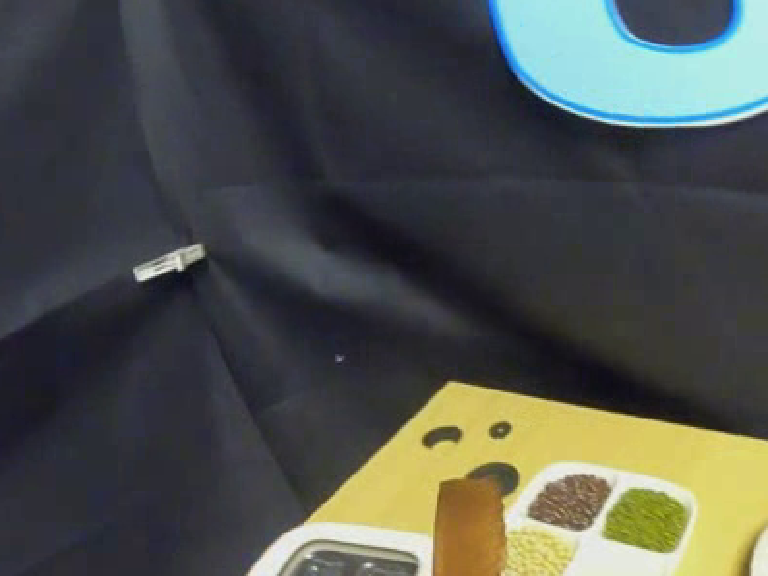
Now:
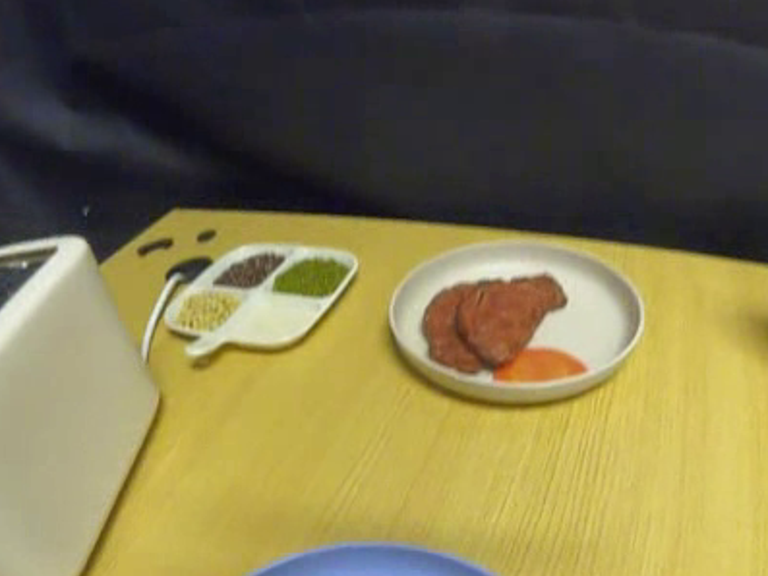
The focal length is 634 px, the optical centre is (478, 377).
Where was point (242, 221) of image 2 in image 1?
[538, 414]
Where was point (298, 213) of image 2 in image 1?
[600, 409]
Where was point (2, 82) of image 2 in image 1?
[239, 207]
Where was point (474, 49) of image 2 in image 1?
out of view
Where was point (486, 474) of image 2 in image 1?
out of view
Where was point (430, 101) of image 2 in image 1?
out of view
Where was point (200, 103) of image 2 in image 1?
[489, 269]
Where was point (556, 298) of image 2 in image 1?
out of view
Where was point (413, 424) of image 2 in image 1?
out of view
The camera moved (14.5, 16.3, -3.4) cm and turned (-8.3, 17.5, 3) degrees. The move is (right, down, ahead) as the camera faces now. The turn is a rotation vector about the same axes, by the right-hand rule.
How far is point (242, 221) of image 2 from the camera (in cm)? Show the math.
Same point in image 1: (538, 414)
Lens distortion: too large to triangulate
Estimated depth: about 74.0 cm
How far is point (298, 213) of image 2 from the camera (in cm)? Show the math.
Same point in image 1: (600, 409)
Lens distortion: too large to triangulate
Estimated depth: about 76.3 cm
